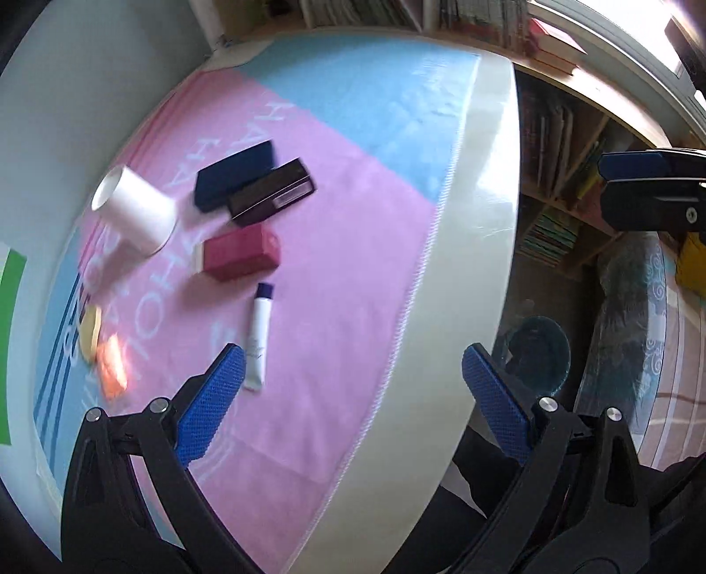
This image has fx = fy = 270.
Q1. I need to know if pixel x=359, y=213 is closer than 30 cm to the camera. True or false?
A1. true

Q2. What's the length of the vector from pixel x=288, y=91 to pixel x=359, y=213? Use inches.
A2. 9.3

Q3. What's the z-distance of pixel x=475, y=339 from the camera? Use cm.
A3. 17.8

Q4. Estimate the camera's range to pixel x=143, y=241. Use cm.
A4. 21.8

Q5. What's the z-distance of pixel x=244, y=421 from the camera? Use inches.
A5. 6.8

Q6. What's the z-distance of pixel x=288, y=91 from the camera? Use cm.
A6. 30.2

